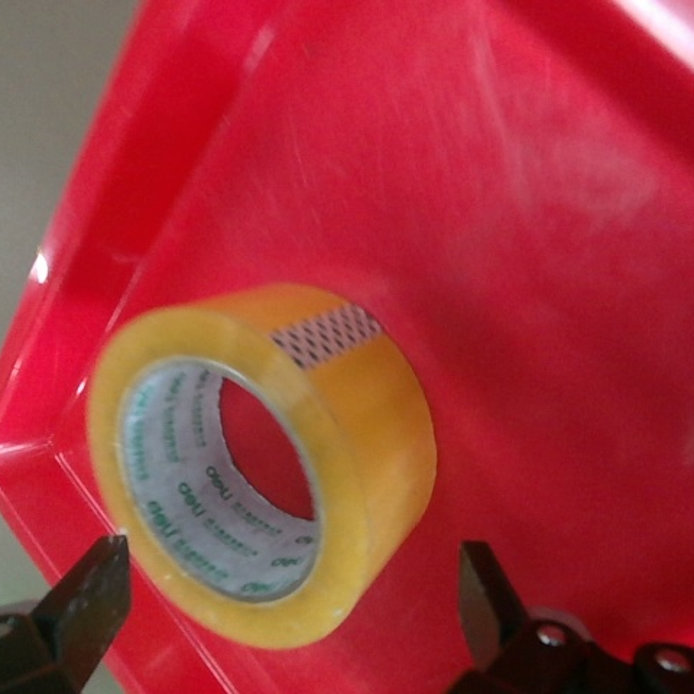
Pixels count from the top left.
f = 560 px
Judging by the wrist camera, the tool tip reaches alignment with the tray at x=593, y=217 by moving up.
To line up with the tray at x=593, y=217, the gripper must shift right.
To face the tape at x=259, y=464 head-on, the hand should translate 19 mm left and 7 mm up.
